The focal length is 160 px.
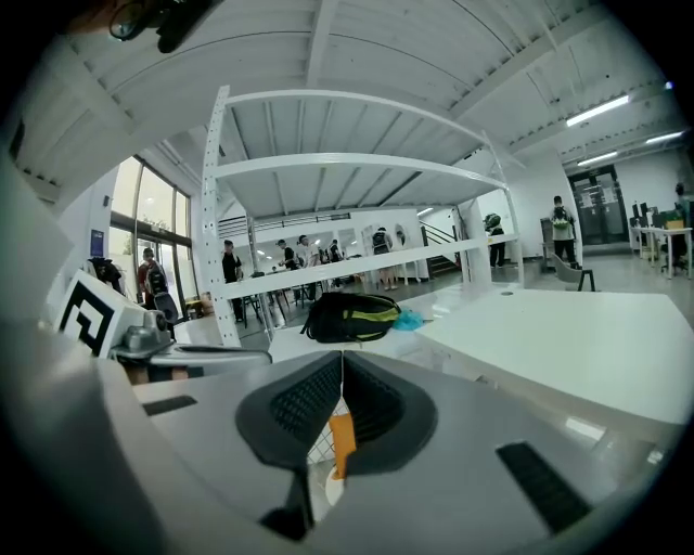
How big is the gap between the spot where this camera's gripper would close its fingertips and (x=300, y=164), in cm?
60.5

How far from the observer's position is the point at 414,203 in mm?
1258

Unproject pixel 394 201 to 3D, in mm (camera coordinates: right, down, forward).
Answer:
(343, -534, 1136)

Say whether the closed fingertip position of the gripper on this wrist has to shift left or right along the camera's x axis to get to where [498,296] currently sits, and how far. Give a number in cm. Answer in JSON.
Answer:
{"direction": "right", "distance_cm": 65.9}

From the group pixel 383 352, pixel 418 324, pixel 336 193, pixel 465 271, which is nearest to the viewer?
pixel 383 352

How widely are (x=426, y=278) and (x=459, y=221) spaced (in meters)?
2.17

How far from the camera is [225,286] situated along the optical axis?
42.9 cm

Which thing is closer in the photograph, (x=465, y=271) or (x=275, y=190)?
(x=275, y=190)

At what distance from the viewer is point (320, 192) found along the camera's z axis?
81.1cm

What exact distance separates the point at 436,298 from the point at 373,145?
1.23 m

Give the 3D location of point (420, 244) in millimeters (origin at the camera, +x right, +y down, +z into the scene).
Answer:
(1605, -636, 3446)

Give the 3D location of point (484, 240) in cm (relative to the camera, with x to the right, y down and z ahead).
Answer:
(78.3, -19.0, 77.6)

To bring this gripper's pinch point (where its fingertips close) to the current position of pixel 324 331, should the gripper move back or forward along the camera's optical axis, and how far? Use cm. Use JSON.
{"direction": "forward", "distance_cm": 60.6}

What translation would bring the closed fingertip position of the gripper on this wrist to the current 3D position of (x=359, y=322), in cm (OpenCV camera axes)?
(5.7, 16.1, 58.3)

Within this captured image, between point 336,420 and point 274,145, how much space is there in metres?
1.35

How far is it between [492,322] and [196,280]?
6.37 metres

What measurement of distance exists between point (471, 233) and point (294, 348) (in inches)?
72.28

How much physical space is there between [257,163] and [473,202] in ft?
6.04

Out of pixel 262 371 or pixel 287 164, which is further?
pixel 287 164

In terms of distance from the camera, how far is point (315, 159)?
510 mm

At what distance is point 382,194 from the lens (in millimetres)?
1019

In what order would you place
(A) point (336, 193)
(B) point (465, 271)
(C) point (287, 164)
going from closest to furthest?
(C) point (287, 164)
(A) point (336, 193)
(B) point (465, 271)

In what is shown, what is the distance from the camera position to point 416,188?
3.047 ft

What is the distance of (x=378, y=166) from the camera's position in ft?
1.99

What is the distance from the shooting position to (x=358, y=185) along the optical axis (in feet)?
2.73

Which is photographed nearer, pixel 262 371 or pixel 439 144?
pixel 262 371

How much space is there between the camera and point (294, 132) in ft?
2.46
